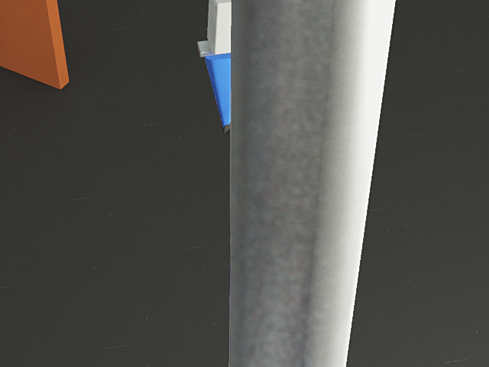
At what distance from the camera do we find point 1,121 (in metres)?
2.258

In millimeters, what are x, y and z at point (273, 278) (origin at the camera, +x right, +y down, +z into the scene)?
(15, 49, 461)

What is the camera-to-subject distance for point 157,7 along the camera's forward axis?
2.630m

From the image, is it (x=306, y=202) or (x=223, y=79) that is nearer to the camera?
(x=306, y=202)

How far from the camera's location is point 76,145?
7.215 feet

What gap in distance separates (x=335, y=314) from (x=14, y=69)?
2051mm

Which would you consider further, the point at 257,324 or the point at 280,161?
the point at 257,324

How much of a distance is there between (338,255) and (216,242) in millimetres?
1534

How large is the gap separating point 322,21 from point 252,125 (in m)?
0.066

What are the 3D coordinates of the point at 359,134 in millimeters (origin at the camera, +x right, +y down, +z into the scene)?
(53, -22, 411)

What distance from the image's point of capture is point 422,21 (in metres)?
2.605

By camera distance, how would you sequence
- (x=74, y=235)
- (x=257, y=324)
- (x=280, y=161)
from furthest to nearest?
(x=74, y=235) > (x=257, y=324) > (x=280, y=161)

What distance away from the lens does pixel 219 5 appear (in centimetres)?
78.4

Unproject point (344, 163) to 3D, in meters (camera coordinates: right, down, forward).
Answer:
(0.046, -0.009, 0.415)

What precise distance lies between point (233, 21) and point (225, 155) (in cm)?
179.3

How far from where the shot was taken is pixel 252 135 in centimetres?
41.3

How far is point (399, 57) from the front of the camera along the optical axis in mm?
2478

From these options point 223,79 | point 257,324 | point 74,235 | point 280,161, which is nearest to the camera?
point 280,161

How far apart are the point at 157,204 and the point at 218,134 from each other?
0.281 metres

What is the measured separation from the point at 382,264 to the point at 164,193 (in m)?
0.528

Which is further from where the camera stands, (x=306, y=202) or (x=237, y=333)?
(x=237, y=333)

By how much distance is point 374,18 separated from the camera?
373mm

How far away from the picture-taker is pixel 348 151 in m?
0.412
